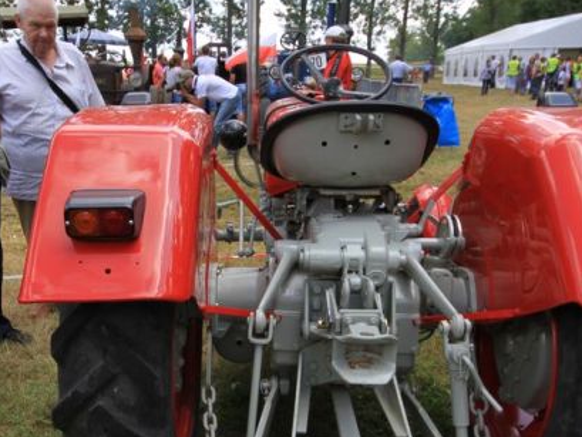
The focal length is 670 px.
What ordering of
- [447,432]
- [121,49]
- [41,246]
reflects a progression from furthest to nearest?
[121,49] → [447,432] → [41,246]

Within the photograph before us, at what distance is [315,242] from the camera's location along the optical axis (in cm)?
211

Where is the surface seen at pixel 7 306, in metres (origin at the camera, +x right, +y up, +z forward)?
(-1.83, -0.57, 4.11)

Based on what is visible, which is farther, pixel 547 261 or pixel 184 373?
pixel 184 373

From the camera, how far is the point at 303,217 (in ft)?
8.70

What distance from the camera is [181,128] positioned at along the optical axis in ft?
6.37

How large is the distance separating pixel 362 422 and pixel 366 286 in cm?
103

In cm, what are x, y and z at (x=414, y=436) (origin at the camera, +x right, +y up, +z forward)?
(48, -85, 258)

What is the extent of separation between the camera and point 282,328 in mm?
1988

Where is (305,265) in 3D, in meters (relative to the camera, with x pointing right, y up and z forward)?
(0.04, -0.14, 1.97)

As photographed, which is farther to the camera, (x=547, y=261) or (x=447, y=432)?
(x=447, y=432)

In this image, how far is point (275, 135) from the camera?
2.20m

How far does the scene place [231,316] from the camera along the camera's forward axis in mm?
2138

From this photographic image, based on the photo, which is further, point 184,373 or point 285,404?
point 285,404

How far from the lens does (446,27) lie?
5545cm

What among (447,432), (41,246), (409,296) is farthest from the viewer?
(447,432)

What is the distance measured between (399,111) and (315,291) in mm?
616

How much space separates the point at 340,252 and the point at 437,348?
182 cm

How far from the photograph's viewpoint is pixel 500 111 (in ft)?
7.65

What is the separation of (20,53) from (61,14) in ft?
41.5

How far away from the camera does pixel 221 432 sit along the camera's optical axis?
2.60 metres

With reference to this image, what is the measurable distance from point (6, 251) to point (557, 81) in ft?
81.5

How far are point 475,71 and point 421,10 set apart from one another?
9.38 metres
